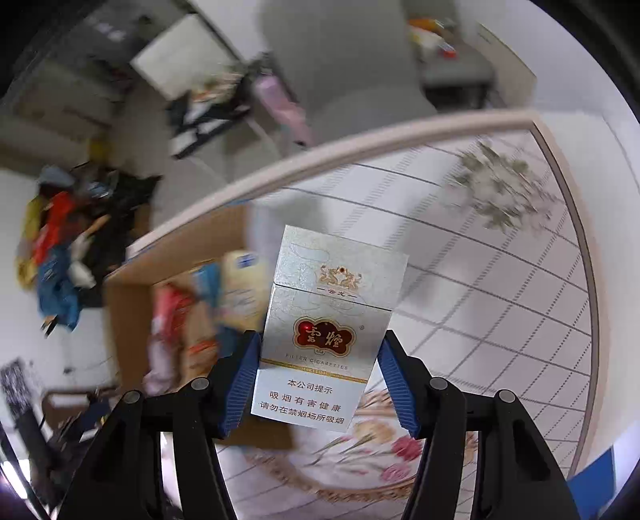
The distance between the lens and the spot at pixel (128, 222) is 56.2 inches.
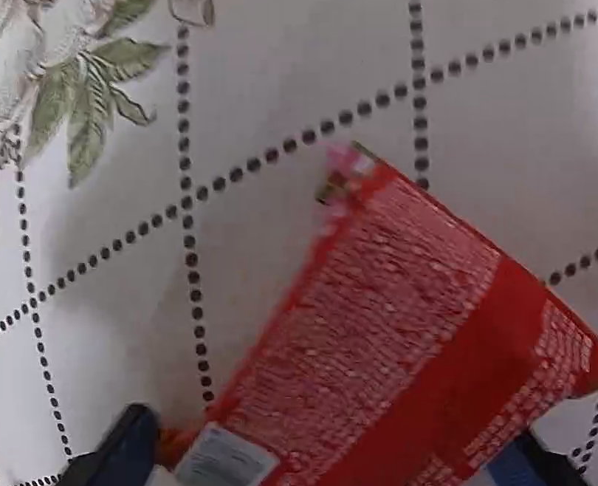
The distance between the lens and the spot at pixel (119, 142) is 3.6 inches.
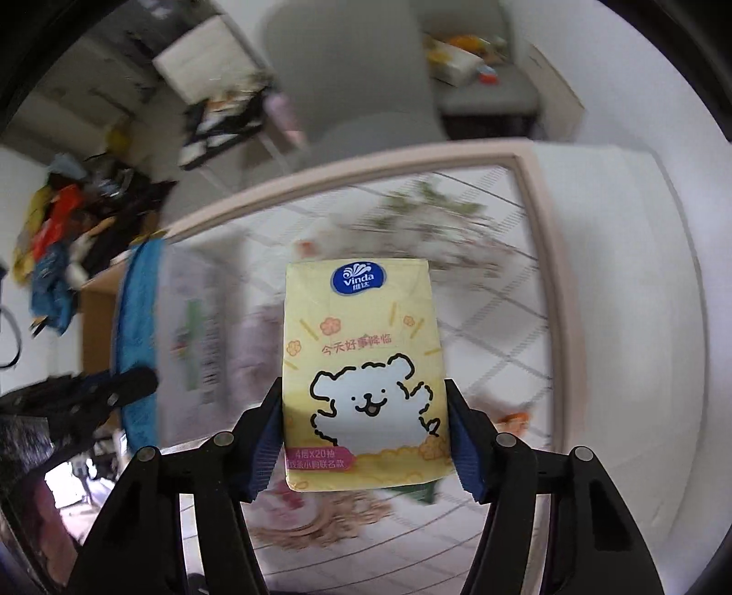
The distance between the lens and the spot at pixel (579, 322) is 9.5 inches.
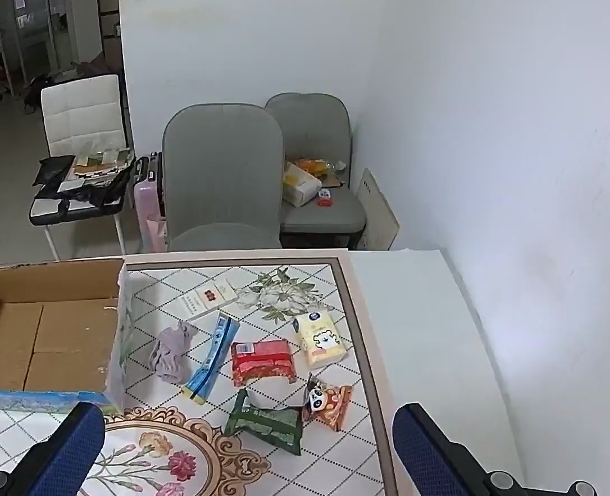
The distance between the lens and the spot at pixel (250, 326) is 24.6 inches.
